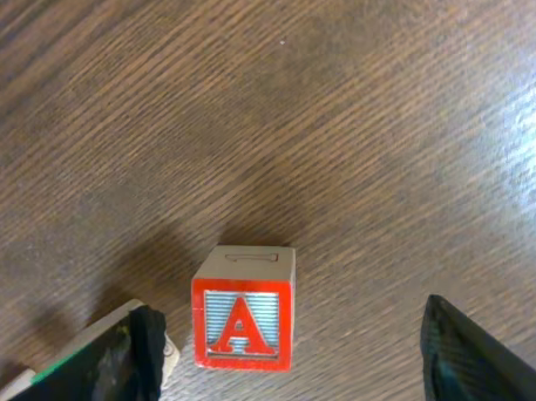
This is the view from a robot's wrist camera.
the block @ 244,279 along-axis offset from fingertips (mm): 19
